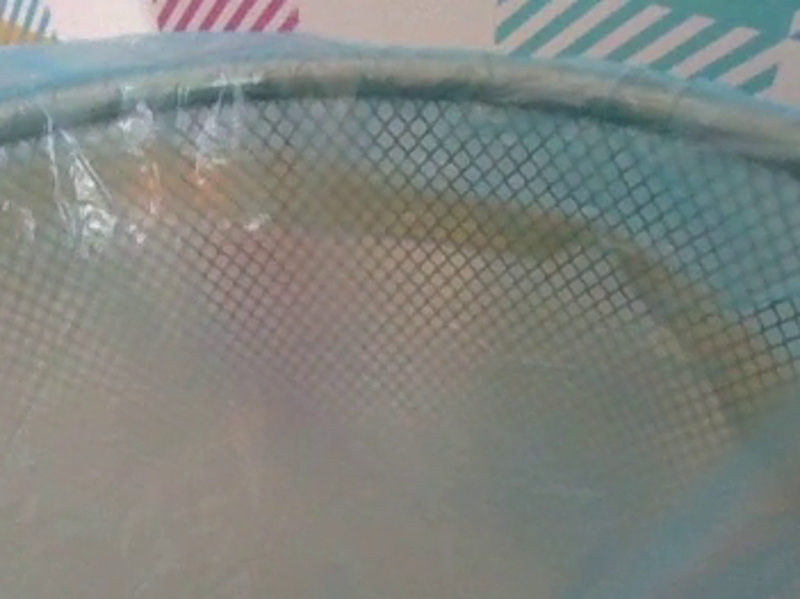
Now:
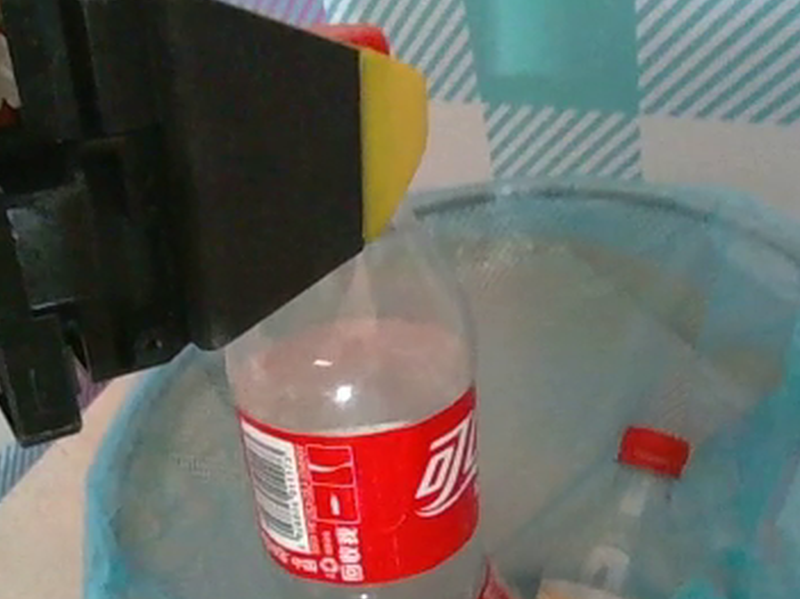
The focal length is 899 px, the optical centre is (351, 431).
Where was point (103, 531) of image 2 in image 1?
out of view
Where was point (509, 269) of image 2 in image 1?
[467, 267]
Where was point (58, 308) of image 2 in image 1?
moved
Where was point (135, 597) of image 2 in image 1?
out of view
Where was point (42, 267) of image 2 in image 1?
moved
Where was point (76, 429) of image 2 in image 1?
moved
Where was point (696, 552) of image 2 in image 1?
out of view
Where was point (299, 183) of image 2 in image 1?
moved
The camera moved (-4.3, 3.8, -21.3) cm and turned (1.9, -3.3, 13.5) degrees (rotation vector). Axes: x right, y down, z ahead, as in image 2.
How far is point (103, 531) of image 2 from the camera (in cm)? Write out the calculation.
Match in image 1: out of view, so can't triangulate
Depth ~ 29.4 cm
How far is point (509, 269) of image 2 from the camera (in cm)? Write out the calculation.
Match in image 1: (467, 267)
Lens distortion: small
With the camera's turn undone = (467, 267) rotated by (-1.9, 3.3, -13.5) degrees = (480, 268)
Disparity in x = 480 - 509 = -29 px
Pixels from centre = 480 - 351 = 129 px
Depth = (focal length * move right - pixels from centre * move ahead) / disparity = (899 * (-4.3) - 129 * (-21.3)) / (-29) = (-3865.7 - (-2747.7)) / (-29) = -1118 / (-29) = 38.6 cm
